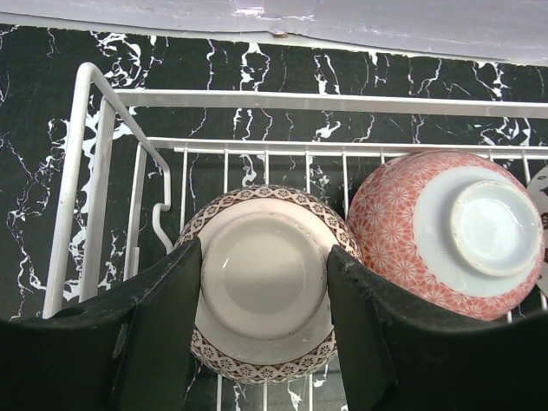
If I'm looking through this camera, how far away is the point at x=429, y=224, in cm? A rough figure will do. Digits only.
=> 18
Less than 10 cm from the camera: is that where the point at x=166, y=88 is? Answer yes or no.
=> no
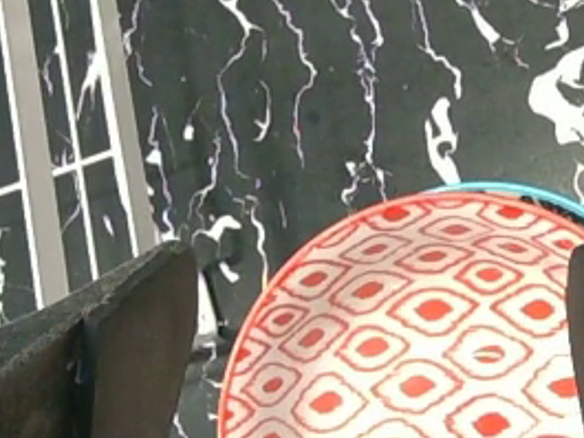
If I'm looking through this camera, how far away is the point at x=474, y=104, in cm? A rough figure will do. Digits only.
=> 35
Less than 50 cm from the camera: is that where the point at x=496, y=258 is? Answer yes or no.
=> yes
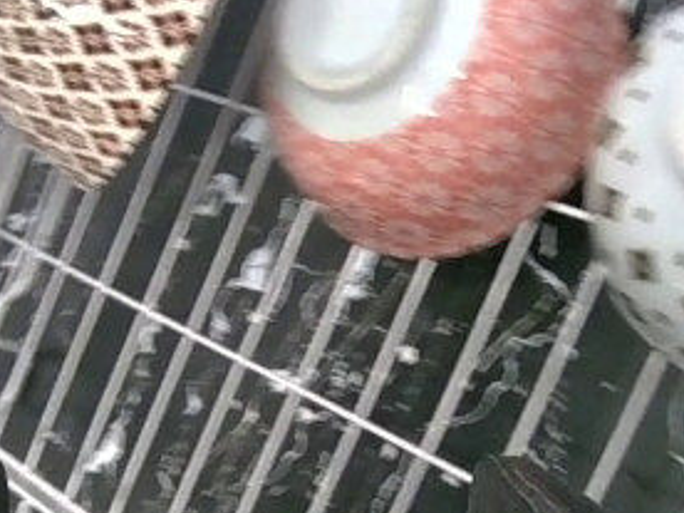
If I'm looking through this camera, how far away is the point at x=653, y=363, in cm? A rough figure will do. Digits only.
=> 31
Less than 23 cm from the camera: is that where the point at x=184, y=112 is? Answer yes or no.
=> no
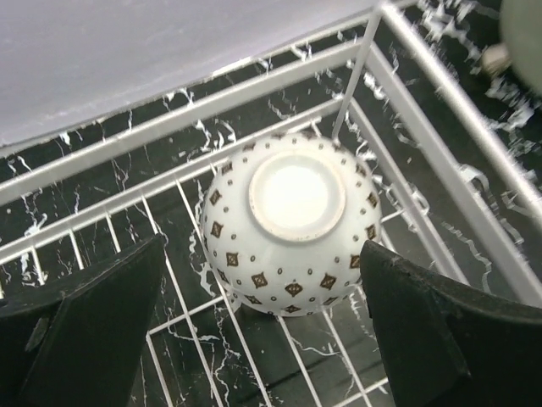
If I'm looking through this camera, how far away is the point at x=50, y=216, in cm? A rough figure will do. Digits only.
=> 27
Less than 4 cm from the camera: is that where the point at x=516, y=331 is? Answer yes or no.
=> no
